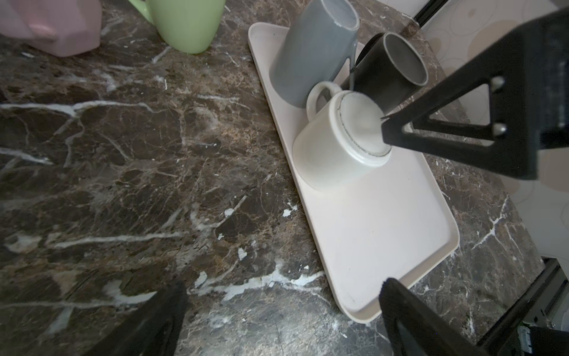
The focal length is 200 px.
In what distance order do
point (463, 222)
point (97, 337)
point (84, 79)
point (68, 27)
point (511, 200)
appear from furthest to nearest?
1. point (511, 200)
2. point (463, 222)
3. point (84, 79)
4. point (68, 27)
5. point (97, 337)

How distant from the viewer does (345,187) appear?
27.0cm

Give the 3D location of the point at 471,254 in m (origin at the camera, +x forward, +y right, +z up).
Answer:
(0.344, 0.329, -0.122)

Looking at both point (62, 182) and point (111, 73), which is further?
point (111, 73)

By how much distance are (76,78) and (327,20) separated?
24.1 centimetres

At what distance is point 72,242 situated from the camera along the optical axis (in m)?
0.145

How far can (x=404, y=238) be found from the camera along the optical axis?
0.284 meters

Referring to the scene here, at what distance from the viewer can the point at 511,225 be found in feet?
1.433

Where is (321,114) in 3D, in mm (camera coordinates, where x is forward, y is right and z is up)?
(199, 40, 60)

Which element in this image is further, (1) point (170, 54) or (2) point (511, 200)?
(2) point (511, 200)

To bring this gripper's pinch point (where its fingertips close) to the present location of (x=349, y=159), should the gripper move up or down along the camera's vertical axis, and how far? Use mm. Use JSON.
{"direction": "up", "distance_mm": 68}

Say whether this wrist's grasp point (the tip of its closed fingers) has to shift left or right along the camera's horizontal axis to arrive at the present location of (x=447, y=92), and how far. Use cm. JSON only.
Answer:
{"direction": "right", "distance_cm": 9.7}

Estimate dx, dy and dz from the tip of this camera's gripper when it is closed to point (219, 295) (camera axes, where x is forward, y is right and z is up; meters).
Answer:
(0.078, -0.053, -0.043)

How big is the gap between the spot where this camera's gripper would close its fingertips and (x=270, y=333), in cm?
11.6

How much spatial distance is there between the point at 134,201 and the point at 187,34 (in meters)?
0.171

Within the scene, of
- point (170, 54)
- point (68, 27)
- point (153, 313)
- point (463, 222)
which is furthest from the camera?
point (463, 222)

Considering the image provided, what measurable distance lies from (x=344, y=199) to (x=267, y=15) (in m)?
0.303

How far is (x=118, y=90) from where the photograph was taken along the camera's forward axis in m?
0.193

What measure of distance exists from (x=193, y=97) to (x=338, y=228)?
22.2 centimetres

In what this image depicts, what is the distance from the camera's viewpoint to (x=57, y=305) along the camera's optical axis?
0.435 ft

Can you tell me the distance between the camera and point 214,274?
17.5 centimetres

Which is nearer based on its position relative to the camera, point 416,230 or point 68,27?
point 68,27

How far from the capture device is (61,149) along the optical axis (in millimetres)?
160

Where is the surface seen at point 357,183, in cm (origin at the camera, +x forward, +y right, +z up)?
(28.1, 10.7, -0.6)

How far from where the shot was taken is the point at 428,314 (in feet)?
0.229

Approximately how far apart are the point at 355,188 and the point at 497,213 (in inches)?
15.65

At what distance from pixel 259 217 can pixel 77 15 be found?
0.705 feet
